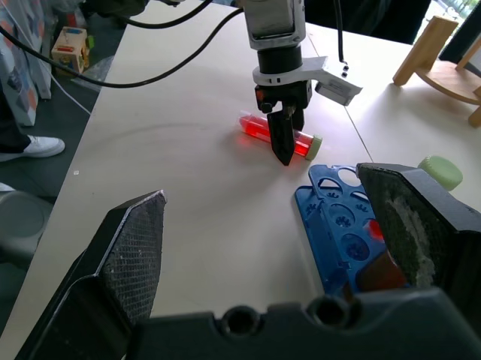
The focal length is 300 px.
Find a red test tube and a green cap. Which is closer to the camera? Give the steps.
Red test tube: at (254, 125), depth ≈ 37.9 cm
Green cap: at (440, 168), depth ≈ 28.4 cm
Compare the depths: 28.4 < 37.9
Closer: green cap
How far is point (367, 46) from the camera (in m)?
0.734
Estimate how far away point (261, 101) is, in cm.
34.1
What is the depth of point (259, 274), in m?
0.271
